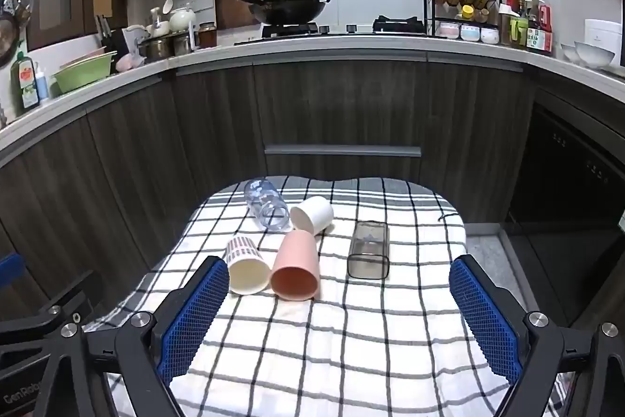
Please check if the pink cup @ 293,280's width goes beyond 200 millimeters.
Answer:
No
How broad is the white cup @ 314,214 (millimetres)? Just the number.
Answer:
82
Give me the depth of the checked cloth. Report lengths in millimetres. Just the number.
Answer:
299
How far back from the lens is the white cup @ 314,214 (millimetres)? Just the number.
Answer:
518
